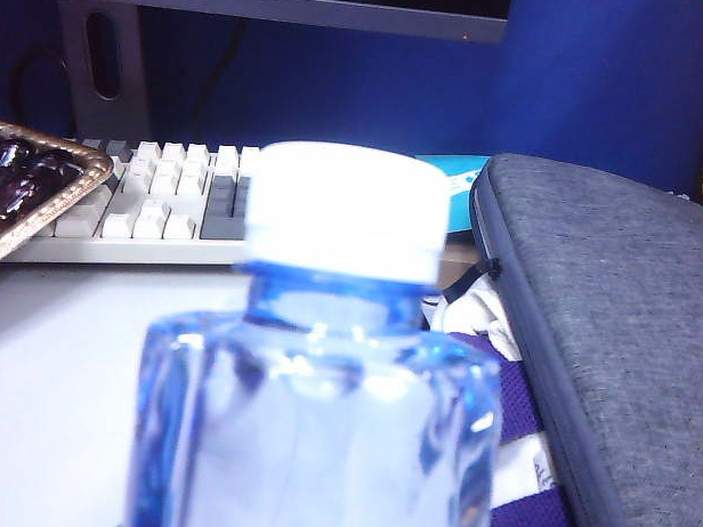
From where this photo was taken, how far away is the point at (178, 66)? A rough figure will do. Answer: 476 mm
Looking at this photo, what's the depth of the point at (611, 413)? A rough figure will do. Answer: 177 mm
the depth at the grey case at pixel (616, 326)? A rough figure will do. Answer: 211 mm
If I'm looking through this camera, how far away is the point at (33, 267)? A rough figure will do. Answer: 371 mm
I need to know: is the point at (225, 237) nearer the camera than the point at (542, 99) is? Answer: yes
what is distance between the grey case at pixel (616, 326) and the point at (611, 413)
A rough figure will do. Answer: 47 mm
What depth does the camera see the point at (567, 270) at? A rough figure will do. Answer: 239 mm
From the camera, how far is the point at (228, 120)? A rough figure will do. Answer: 503 mm
